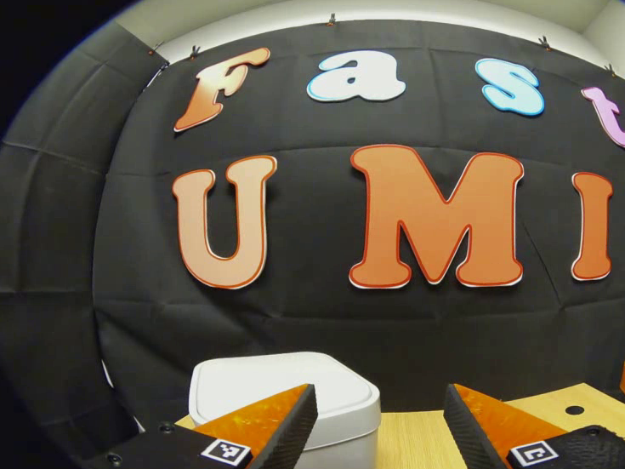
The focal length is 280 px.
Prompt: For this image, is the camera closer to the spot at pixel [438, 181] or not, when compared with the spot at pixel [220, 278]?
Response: Yes

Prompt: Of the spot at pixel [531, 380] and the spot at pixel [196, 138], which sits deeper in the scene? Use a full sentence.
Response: For the spot at pixel [531, 380] versus the spot at pixel [196, 138], the deeper object is the spot at pixel [196, 138].

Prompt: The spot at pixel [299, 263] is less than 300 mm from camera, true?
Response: No

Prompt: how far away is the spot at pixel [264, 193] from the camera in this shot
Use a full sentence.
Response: The range from the camera to the spot at pixel [264, 193] is 591 mm.

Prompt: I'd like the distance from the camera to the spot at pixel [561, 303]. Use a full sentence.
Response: The distance from the camera to the spot at pixel [561, 303] is 400 mm.

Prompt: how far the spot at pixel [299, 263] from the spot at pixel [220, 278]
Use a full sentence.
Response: The direct distance between the spot at pixel [299, 263] and the spot at pixel [220, 278] works out to 204 mm.

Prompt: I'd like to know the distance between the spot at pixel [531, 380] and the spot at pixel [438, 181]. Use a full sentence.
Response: The real-world distance between the spot at pixel [531, 380] and the spot at pixel [438, 181] is approximately 606 mm.

